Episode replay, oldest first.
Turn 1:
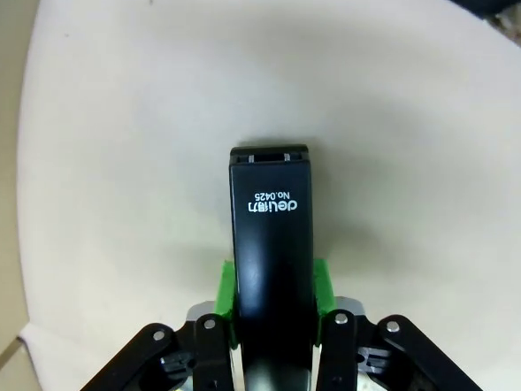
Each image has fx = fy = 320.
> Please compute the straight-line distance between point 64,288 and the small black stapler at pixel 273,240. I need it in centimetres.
15.6 centimetres.
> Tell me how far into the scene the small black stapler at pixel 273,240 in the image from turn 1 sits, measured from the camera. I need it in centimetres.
11.2 centimetres.
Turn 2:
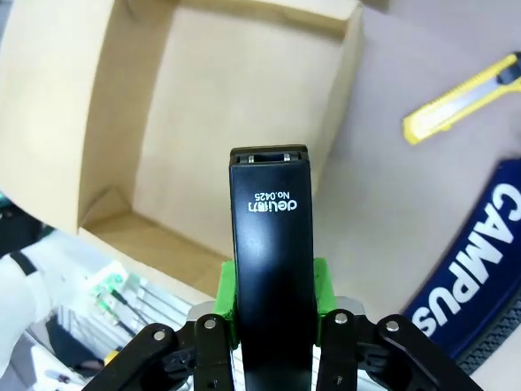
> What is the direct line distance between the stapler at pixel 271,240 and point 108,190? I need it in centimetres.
24.4 centimetres.
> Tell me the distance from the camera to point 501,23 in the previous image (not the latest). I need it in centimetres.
11.7 centimetres.
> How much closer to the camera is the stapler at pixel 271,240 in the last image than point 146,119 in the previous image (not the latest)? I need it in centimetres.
3.7 centimetres.
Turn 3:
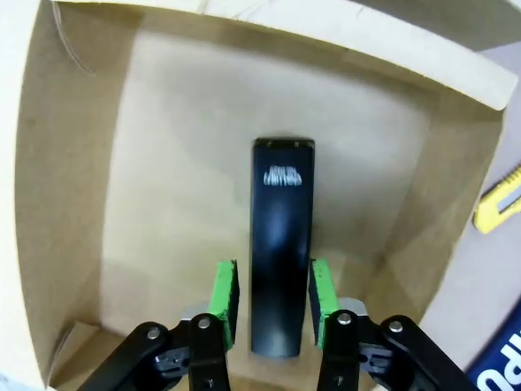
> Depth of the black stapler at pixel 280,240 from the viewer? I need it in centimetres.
14.9 centimetres.
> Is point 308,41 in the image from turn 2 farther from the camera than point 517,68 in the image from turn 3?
Yes.
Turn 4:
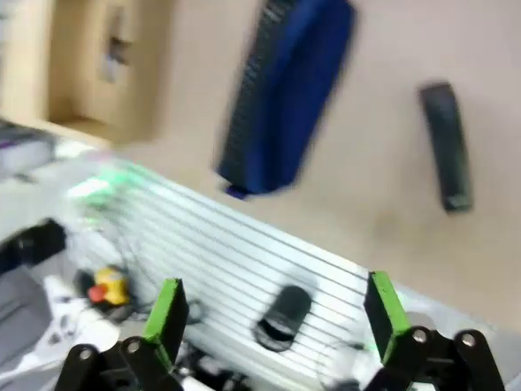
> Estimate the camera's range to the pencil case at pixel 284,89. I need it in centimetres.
25.6 centimetres.
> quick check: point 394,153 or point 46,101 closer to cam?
Point 394,153.
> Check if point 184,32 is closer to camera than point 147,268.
Yes.
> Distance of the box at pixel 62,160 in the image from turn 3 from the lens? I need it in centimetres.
14.6 centimetres.
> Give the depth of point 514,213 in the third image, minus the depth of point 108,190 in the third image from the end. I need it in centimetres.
-12.4 centimetres.
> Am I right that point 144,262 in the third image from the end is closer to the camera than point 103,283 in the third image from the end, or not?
Yes.
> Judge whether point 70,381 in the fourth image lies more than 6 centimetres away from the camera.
Yes.
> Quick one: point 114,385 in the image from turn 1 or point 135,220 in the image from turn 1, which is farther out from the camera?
Point 135,220 in the image from turn 1.
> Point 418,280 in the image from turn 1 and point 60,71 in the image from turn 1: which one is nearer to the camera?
Point 60,71 in the image from turn 1.
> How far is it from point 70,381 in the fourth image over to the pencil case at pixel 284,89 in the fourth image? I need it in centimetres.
24.4 centimetres.
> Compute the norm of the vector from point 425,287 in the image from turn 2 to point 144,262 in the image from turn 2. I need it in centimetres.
25.1 centimetres.
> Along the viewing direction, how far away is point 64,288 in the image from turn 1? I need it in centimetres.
17.8 centimetres.
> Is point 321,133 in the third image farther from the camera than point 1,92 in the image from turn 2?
No.
